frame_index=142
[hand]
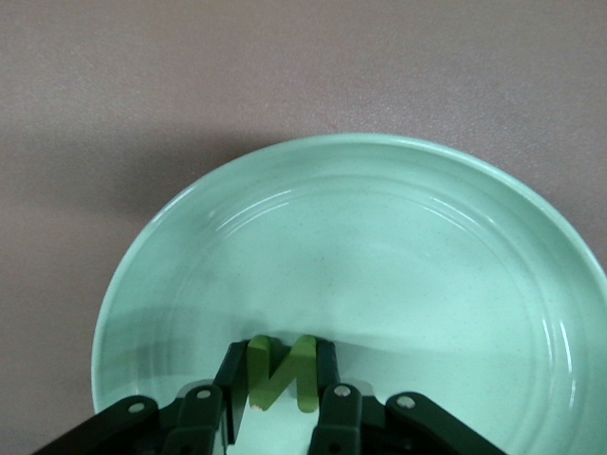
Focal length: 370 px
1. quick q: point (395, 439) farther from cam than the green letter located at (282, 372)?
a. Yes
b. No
b
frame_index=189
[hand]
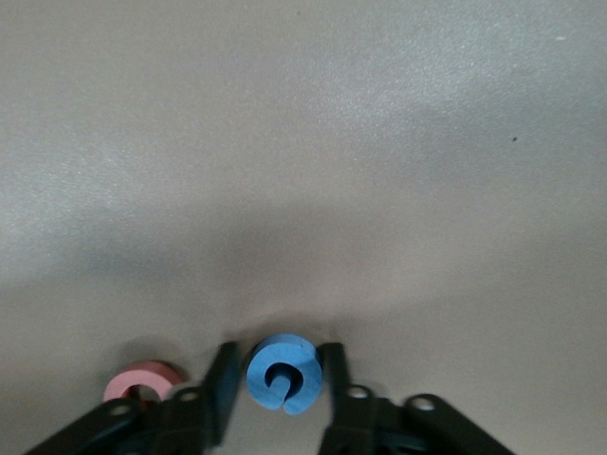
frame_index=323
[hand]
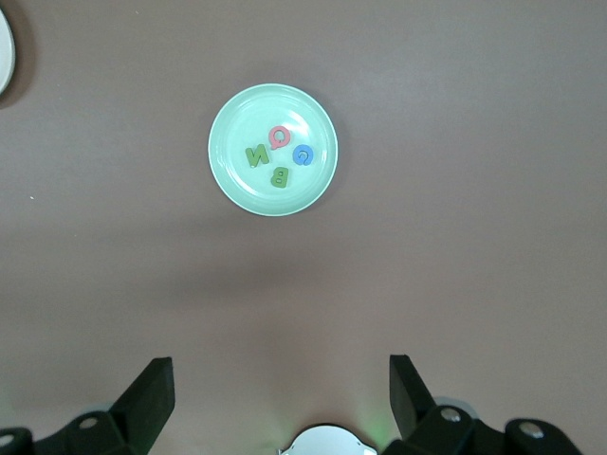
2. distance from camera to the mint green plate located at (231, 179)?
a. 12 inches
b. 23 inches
b
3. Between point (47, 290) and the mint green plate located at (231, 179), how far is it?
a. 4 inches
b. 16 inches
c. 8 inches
b
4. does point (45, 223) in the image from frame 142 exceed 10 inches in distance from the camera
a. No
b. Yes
a
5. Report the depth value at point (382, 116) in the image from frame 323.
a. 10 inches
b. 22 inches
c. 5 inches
b
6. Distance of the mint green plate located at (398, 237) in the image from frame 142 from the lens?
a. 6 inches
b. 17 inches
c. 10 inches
a
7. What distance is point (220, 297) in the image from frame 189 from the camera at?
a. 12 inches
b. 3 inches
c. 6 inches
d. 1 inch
c
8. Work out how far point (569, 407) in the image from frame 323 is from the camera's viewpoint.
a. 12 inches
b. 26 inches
b
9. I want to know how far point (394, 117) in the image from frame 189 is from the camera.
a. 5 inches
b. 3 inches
a
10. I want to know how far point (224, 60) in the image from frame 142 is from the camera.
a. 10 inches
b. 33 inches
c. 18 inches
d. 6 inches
d
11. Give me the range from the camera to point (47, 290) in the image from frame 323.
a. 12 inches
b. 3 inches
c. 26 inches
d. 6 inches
c
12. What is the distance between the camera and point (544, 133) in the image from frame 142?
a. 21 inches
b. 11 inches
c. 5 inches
c
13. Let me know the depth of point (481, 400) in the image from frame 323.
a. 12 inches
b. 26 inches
b
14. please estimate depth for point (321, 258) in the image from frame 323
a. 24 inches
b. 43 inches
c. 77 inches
a
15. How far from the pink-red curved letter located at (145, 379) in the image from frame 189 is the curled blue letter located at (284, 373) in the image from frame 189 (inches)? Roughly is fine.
2 inches
